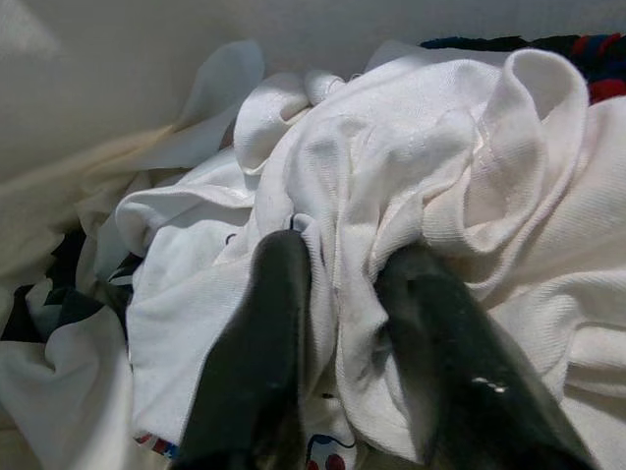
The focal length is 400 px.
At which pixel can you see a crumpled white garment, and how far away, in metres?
[421,166], 0.094 metres

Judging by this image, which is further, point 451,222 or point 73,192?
point 73,192

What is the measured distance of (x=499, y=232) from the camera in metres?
0.084

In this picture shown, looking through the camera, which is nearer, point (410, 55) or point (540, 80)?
point (540, 80)

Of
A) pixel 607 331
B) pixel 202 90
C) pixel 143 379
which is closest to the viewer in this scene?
pixel 607 331

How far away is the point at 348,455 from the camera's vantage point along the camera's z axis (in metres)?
0.087

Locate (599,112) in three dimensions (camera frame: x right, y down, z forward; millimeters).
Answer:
(63, -27, 87)

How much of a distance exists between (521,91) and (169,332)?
116 millimetres

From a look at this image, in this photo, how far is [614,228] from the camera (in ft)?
0.256

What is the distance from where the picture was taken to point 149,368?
12.6cm

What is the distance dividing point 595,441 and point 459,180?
5.8cm

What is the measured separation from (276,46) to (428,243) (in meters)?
0.137

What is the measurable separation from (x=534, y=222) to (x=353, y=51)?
131 mm

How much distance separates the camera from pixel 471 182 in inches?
3.57

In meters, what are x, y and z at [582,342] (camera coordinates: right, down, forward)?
(0.053, 0.021, 0.079)

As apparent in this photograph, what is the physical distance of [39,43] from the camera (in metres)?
0.154

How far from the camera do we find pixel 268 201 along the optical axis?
4.55 inches

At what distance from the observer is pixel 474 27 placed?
0.536ft
